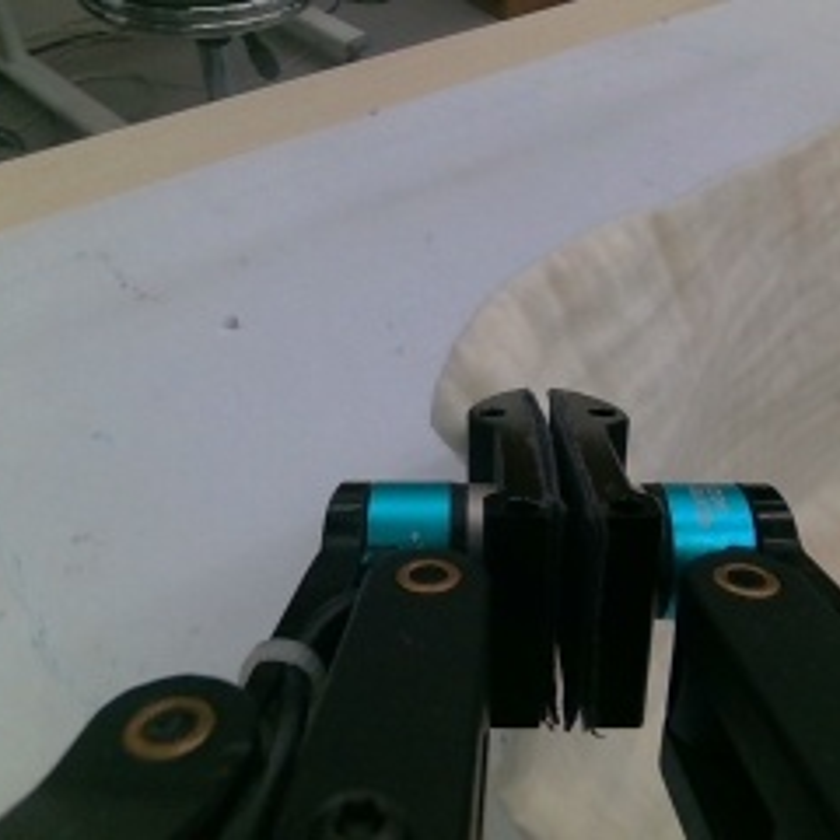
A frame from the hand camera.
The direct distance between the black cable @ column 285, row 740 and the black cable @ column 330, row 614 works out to 0.9 inches.
